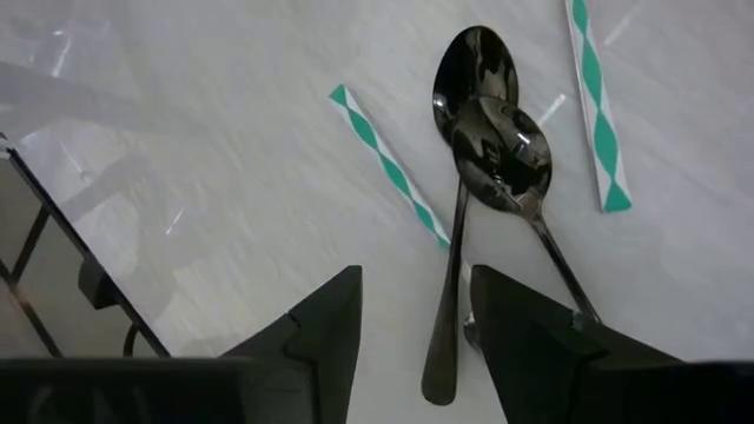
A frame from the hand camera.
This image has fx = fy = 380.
In a mirror-image copy of the picture, is the teal-striped handle @ (x=597, y=117) farther left than the dark spoon @ (x=477, y=71)?
=> yes
Suppose the image is rotated so its right edge becomes the top edge. Would the dark spoon @ (x=477, y=71) be below or above the teal-striped handle @ (x=597, y=117)?
=> below
